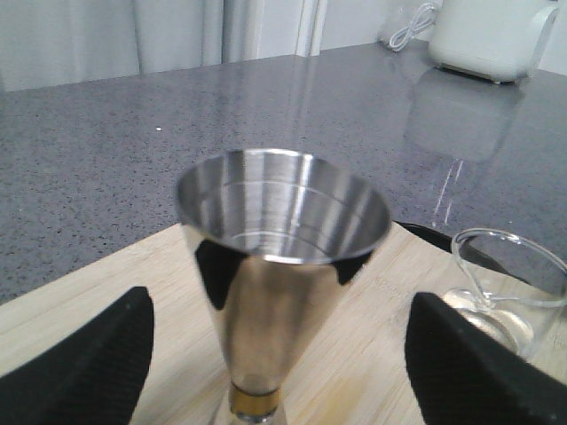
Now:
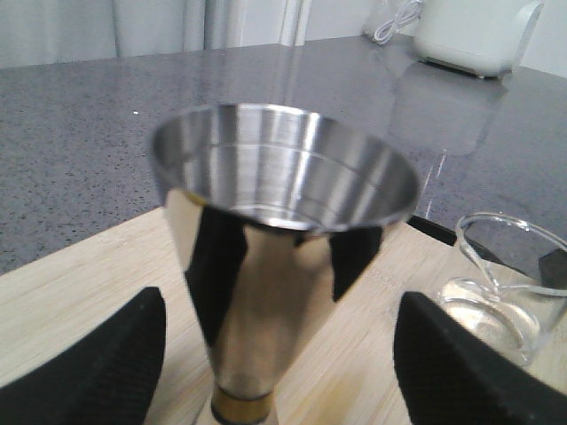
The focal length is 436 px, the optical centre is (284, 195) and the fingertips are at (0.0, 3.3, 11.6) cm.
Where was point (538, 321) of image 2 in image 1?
[532, 329]
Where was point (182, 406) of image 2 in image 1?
[203, 403]
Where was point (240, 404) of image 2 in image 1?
[252, 399]
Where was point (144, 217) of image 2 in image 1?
[168, 231]
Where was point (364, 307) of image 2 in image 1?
[370, 315]
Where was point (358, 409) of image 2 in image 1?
[362, 408]
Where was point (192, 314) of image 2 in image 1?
[209, 322]
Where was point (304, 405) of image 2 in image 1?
[313, 403]
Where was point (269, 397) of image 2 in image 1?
[276, 393]
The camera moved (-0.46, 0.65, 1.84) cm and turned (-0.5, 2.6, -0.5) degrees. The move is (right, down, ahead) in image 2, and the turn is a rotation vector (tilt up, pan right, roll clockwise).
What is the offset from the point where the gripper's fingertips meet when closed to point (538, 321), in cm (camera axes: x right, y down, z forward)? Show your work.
Match in image 1: (532, 329)
Lens distortion: small
Corrected for the turn = (532, 329) rotated by (0.5, -2.6, 0.5) degrees = (505, 324)
Disparity in x = 505 − 538 = -33 px
Pixels from centre = 505 − 284 = 221 px
Depth = (focal length × move right − pixels from centre × move ahead) / disparity = (436 × (-0.46) − 221 × 1.84) / (-33) = (-200.56 − 406.64) / (-33) = -607.2 / (-33) = 18.4 cm
Right of the camera = (x − centre x) × depth / focal length = (538 − 284) × 18.4 / 436 = 10.7 cm
Down from the camera = (y − centre y) × depth / focal length = (321 − 195) × 18.4 / 436 = 5.3 cm
From the fingertips = (right, down, depth) − fingertips = (10.7, 5.3, 18.4) − (0.0, 3.3, 11.6) = (10.7, 2.0, 6.8) cm
Between the fingers? no
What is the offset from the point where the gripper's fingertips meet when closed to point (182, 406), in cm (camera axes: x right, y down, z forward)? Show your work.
Match in image 1: (203, 403)
Lens distortion: small
Corrected for the turn = (203, 403) rotated by (0.5, -2.6, 0.5) degrees = (181, 400)
Disparity in y = 400 − 406 = -6 px, too small to triangulate
Estimated depth ≈ 15.8 cm
Right of the camera = (x − centre x) × depth / focal length = (182 − 284) × 15.8 / 436 = -3.7 cm
Down from the camera = (y − centre y) × depth / focal length = (406 − 195) × 15.8 / 436 = 7.6 cm
From the fingertips = (right, down, depth) − fingertips = (-3.7, 7.6, 15.8) − (0.0, 3.3, 11.6) = (-3.7, 4.3, 4.2) cm
Between the fingers? no
